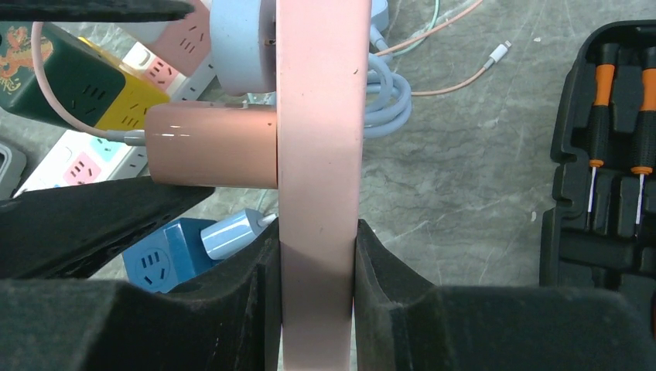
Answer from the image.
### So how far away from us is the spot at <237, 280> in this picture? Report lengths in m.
0.079 metres.

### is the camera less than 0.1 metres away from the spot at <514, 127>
No.

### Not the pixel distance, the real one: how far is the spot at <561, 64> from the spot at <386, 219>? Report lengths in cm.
19.8 centimetres.

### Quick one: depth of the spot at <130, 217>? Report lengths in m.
0.105 metres.

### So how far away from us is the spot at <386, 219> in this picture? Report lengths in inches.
11.5 inches.

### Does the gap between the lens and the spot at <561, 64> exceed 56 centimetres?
No.

